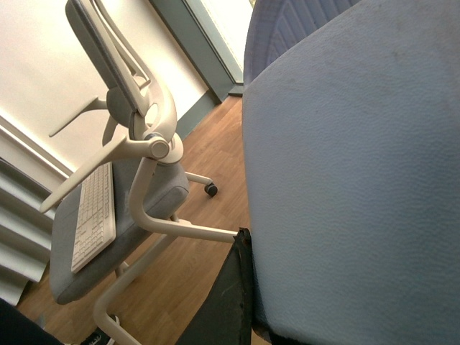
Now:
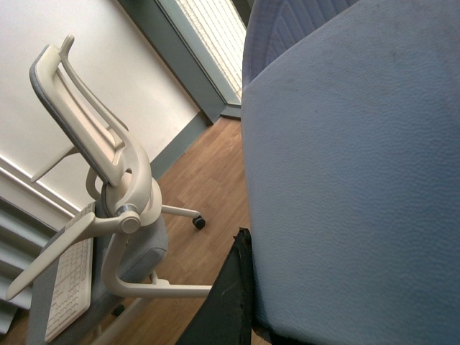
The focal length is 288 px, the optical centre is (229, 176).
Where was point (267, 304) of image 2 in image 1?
on the gripper
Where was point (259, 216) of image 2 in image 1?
on the gripper
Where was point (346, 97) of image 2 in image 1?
on the gripper
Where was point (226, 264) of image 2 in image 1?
on the gripper
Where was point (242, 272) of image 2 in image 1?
on the gripper
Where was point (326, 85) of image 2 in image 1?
on the gripper
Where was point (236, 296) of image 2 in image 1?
on the gripper
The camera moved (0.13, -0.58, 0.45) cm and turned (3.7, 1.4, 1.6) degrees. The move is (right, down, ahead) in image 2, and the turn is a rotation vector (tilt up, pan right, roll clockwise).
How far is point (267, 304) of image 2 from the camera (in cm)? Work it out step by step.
Same point in image 1: it moves with the camera, so can't triangulate
Depth by eye ≈ 7.4 cm
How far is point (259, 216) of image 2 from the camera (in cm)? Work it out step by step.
Same point in image 1: it moves with the camera, so can't triangulate
Depth by eye ≈ 8.2 cm
